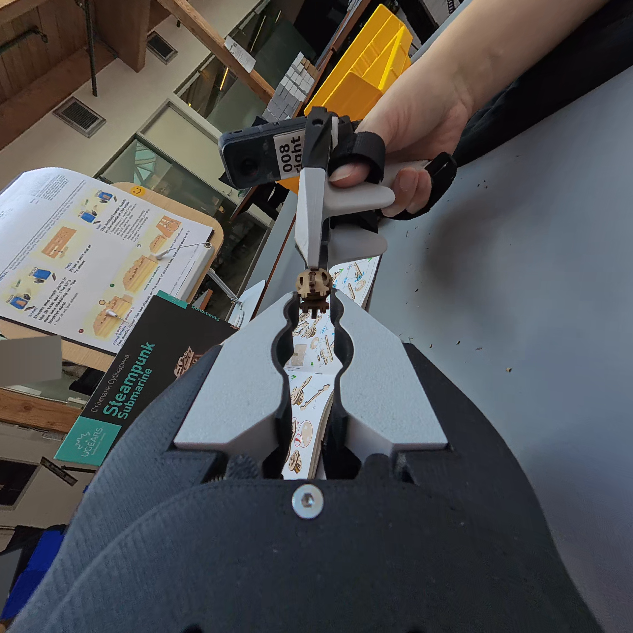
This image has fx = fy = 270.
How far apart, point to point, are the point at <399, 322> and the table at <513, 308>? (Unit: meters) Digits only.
0.08

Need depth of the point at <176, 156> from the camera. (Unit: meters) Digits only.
4.39

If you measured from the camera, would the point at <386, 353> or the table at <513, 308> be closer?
point at <386, 353>

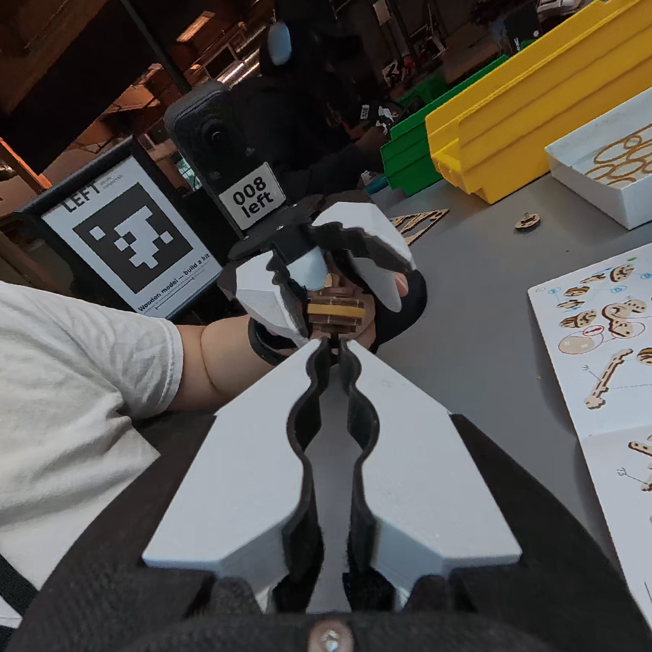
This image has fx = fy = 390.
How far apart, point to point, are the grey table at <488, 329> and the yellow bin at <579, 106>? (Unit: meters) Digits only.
0.30

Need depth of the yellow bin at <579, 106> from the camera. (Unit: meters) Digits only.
0.43

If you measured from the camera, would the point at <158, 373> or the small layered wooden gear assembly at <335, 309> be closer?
small layered wooden gear assembly at <335, 309>

